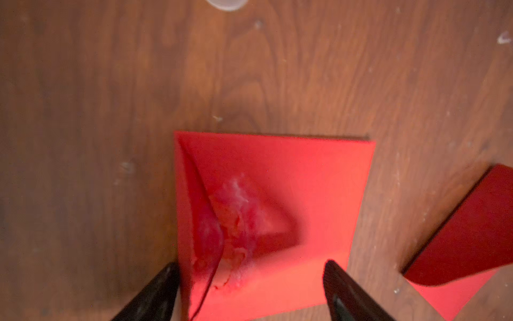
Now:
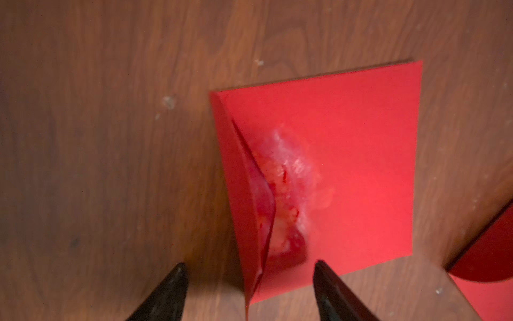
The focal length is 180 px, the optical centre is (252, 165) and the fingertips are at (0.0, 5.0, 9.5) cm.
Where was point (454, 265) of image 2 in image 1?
[408, 269]
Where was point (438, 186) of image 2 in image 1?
[393, 207]
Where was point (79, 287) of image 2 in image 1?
out of view
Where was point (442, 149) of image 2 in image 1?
[395, 175]
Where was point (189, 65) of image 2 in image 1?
[145, 129]
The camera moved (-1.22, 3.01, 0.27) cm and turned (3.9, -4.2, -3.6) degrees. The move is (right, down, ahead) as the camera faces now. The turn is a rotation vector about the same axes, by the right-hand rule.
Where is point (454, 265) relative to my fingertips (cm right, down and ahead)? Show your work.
Match in image 1: (408, 269)
Lens distortion: small
With the camera's turn undone = (408, 269) rotated by (-3.9, 4.2, 3.6) degrees = (433, 306)
Disparity in y = 306 − 265 = 41 px
Pixels from centre = 306 − 165 = 141 px
Depth = (focal length × move down − pixels from centre × move ahead) / disparity = (180 × 3.01 − 141 × 0.27) / 41 = (541.8 − 38.07) / 41 = 503.73 / 41 = 12.3 cm
Right of the camera ≈ 13.9 cm
Down from the camera ≈ 6.4 cm
From the fingertips = (right, down, depth) − fingertips = (13.9, 6.4, 12.3) − (0.0, 5.0, 9.5) = (13.9, 1.4, 2.8) cm
Between the fingers? no
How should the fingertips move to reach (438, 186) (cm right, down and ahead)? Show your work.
Match in image 1: (393, 207)
Lens distortion: small
With the camera's turn undone = (393, 207) rotated by (-3.9, 4.2, 3.6) degrees = (415, 233)
Disparity in y = 233 − 186 = 47 px
Pixels from centre = 233 − 165 = 68 px
Depth = (focal length × move down − pixels from centre × move ahead) / disparity = (180 × 3.01 − 68 × 0.27) / 47 = (541.8 − 18.36) / 47 = 523.44 / 47 = 11.1 cm
Right of the camera = (x − centre x) × depth / focal length = (438 − 252) × 11.1 / 180 = 11.5 cm
Down from the camera = (y − centre y) × depth / focal length = (186 − 165) × 11.1 / 180 = 1.3 cm
From the fingertips = (right, down, depth) − fingertips = (11.5, 1.3, 11.1) − (0.0, 5.0, 9.5) = (11.5, -3.7, 1.6) cm
Between the fingers? no
